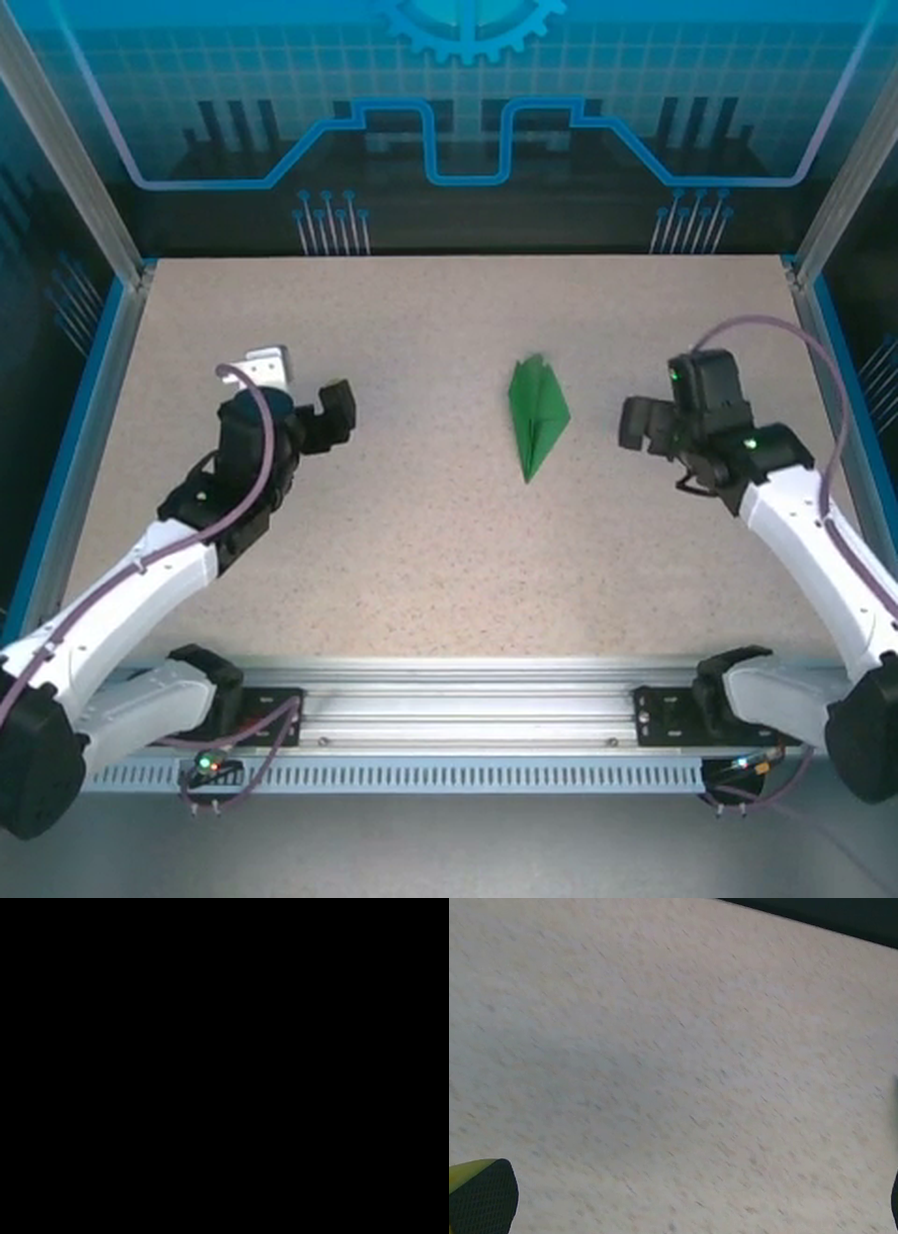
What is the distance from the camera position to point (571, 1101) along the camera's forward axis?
0.318 meters

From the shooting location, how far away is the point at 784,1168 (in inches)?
12.94

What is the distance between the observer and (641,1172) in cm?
30.1

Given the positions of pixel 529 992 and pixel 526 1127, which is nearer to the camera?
pixel 526 1127

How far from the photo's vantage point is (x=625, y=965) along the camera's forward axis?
407mm

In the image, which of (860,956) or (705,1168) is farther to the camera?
(860,956)

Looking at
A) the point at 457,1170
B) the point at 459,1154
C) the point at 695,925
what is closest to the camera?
the point at 457,1170

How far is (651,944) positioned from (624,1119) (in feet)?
0.689

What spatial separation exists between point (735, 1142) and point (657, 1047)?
0.109m

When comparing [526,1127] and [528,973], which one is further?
[528,973]

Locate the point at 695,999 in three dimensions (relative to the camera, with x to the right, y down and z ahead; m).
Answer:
(0.023, -0.069, 0.404)

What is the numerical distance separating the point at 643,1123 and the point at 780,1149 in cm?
11.9

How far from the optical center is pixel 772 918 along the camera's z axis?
0.514 metres

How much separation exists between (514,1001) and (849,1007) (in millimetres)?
368

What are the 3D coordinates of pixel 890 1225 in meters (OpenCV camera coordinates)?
(0.180, 0.133, 0.323)

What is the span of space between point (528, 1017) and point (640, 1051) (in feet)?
0.334

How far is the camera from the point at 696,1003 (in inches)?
15.81

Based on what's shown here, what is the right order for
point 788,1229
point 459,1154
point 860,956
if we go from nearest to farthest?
point 459,1154 < point 788,1229 < point 860,956

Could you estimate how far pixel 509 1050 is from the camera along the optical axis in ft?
1.077

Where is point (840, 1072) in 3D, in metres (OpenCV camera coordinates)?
(0.173, 0.006, 0.398)

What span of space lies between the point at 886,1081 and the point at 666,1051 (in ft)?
0.783

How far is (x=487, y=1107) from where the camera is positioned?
30.1 centimetres

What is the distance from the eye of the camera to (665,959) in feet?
1.390
